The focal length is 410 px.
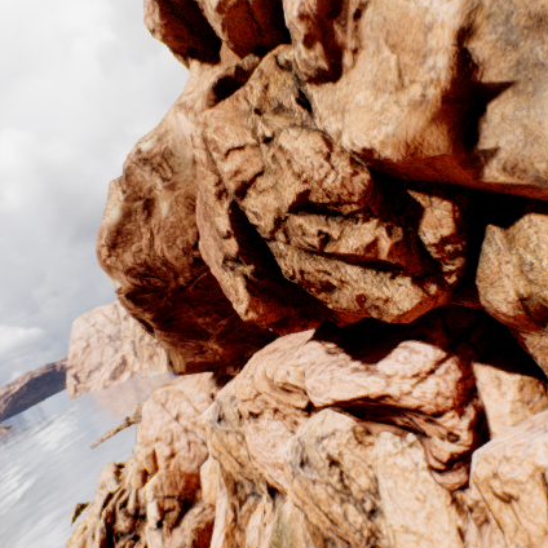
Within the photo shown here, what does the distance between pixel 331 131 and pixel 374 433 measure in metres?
13.3

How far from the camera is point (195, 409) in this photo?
3508 cm

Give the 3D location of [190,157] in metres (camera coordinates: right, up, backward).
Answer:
(-4.33, 6.06, -20.94)

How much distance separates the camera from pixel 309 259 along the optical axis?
1178 cm

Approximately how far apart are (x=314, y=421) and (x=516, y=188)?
14384 millimetres

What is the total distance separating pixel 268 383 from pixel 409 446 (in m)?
7.59

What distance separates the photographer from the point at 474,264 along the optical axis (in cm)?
1034

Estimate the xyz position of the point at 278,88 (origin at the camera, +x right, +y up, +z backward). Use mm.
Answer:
(113, 5638, -12283)

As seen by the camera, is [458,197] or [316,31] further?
[458,197]

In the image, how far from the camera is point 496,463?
9567 millimetres

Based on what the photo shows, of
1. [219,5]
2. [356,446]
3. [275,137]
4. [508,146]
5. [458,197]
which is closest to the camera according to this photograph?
[508,146]

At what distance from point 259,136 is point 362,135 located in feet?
10.5

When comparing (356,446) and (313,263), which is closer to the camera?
(313,263)

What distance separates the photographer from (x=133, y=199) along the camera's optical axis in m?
22.8

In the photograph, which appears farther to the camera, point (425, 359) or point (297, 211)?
point (425, 359)

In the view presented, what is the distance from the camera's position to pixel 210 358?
2846 cm

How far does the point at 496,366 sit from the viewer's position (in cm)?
1392

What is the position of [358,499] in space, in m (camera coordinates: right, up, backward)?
(3.46, -9.29, -17.65)

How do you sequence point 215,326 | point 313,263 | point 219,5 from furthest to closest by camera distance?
point 215,326
point 219,5
point 313,263

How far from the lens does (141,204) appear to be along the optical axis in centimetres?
2280

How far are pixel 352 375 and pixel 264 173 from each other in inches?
327

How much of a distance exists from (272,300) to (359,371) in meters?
4.49

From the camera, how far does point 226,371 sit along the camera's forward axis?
1168 inches
